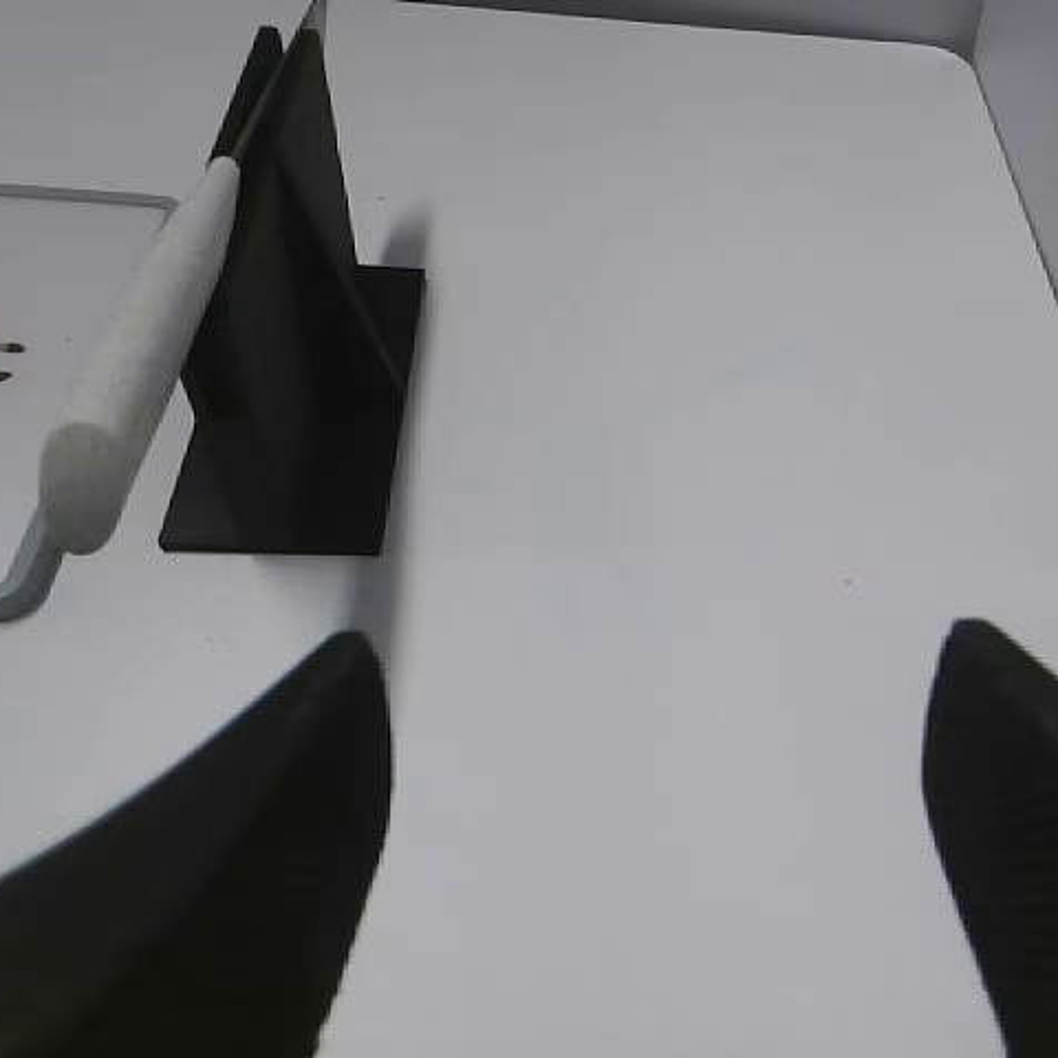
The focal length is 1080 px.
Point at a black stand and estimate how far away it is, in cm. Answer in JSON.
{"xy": [298, 369], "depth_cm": 38.9}
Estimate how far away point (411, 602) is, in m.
0.39
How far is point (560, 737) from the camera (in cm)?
36.4
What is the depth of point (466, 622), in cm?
38.7
